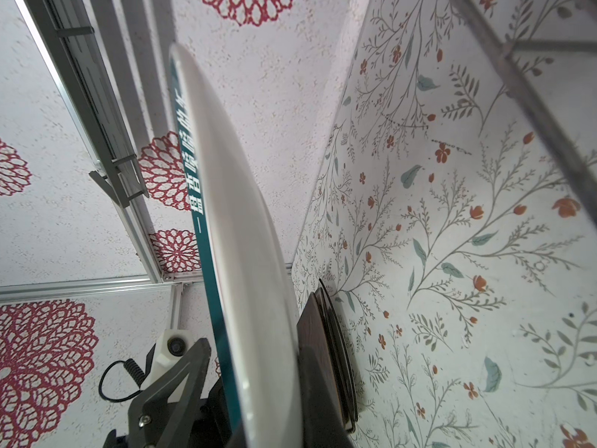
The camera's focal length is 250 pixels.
Looking at this photo, would you say the surface at 474,372 is nearer to the camera than the dark plate at 329,341? (Y/N) Y
camera to the surface at 310,205 distance pls roughly 613 millimetres
Say the depth of the surface at 167,271. roughly 773 millimetres
Depth to the surface at 584,103, please. roughly 143 millimetres
what is distance of the surface at 24,368 to the camera roughly 603 millimetres
Let me know the depth of the surface at 134,418. roughly 175 millimetres
how far away is the surface at 550,344 from the camera in this shot roughly 164 millimetres
How far is the surface at 167,271 to the dark plate at 329,341? roughly 576 millimetres
